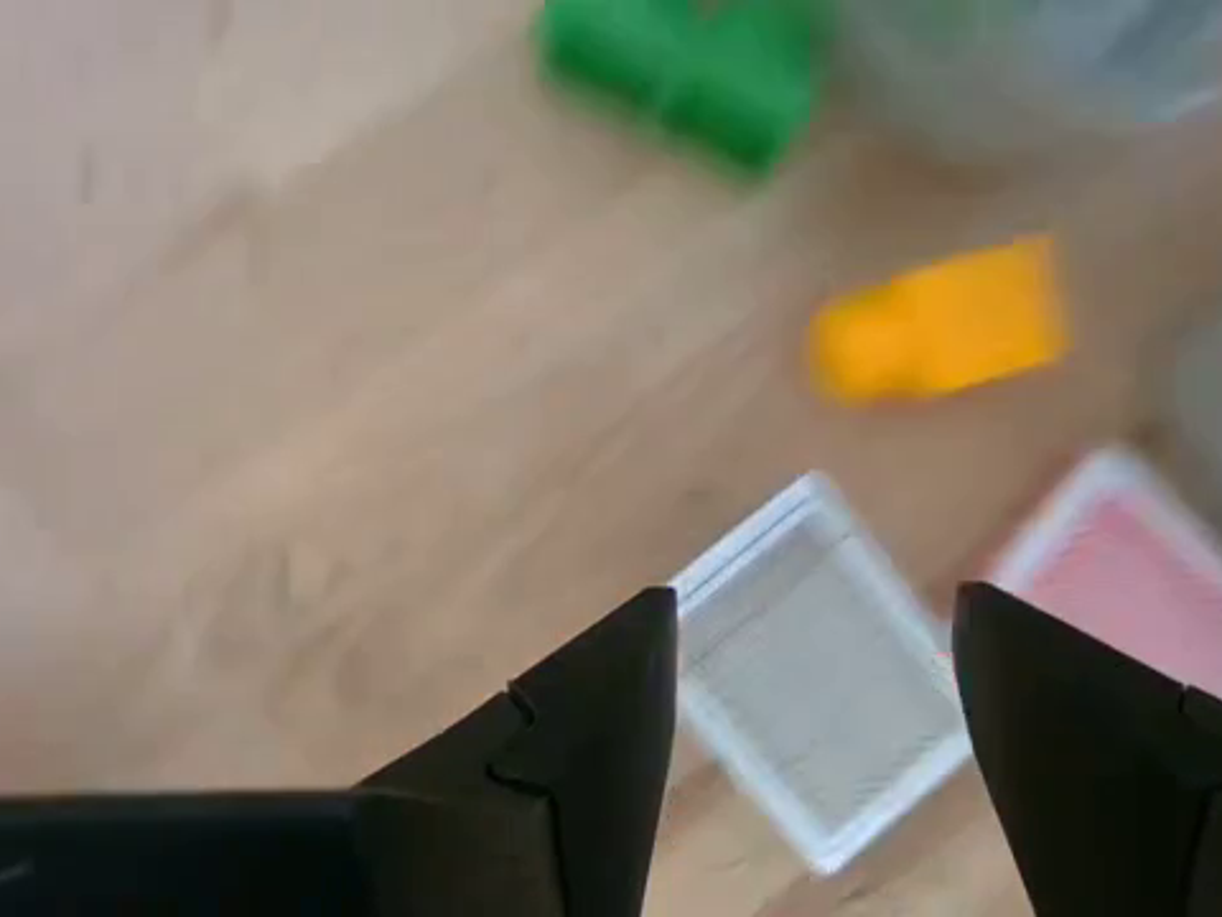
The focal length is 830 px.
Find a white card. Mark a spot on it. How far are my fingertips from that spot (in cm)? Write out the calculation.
Where the fingertips would meet: pixel (811, 612), depth ~ 11.0 cm
White card: pixel (821, 676), depth ~ 21.9 cm
Ahead = object depth - fingertip depth = 21.9 - 11.0 = 10.9 cm
Right of the fingertips ~ 1.3 cm
Down from the fingertips ~ 3.6 cm
Distance = sqrt(ahead**2 + right**2 + down**2) = sqrt(10.9**2 + 1.3**2 + 3.6**2) = 11.6 cm
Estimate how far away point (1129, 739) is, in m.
0.065
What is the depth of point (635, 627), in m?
0.091
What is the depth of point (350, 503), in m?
0.212
